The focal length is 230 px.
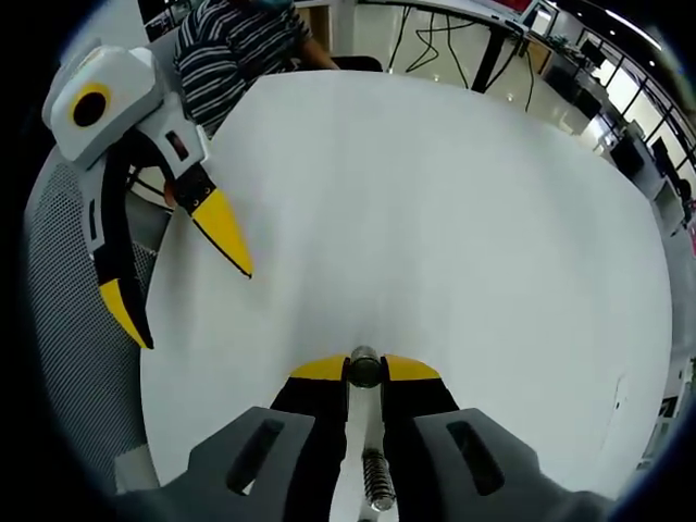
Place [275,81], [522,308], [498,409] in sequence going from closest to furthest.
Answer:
[498,409]
[522,308]
[275,81]

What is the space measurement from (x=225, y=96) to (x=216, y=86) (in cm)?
3.4

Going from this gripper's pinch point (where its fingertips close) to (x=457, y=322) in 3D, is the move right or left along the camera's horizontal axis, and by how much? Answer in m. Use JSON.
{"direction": "right", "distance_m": 0.069}

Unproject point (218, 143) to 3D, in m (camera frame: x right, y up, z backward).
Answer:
(-0.169, 0.141, -0.218)

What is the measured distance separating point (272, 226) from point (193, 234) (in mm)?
84

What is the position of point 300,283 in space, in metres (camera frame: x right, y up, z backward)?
(-0.040, -0.017, -0.162)

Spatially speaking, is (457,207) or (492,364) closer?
(492,364)

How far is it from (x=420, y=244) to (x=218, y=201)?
143 millimetres

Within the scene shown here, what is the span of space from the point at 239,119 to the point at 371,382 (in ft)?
1.05

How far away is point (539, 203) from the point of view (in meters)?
0.19

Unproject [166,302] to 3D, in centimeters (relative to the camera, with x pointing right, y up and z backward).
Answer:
(-17.0, -3.9, -15.2)

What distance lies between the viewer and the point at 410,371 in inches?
3.50

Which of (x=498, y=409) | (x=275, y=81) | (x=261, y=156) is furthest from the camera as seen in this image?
(x=275, y=81)

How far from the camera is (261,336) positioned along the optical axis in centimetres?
14.8

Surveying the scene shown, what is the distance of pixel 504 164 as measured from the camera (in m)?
0.21

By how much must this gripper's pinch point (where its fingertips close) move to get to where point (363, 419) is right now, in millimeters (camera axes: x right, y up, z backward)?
(1, -46, -3)

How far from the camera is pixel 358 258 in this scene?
0.553 feet

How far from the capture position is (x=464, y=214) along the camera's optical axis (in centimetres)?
18.4

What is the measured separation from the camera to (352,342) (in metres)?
0.15

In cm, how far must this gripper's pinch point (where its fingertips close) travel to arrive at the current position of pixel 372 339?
2.5

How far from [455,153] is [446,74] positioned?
5.120 feet

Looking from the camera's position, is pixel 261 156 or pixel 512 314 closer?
pixel 512 314

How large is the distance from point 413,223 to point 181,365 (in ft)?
0.75

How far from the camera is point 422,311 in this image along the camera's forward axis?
0.16 m

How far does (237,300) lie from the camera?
0.16 meters

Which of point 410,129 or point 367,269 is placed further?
point 410,129

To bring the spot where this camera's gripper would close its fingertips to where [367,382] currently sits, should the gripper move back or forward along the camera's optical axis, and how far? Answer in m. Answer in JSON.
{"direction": "back", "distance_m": 0.019}
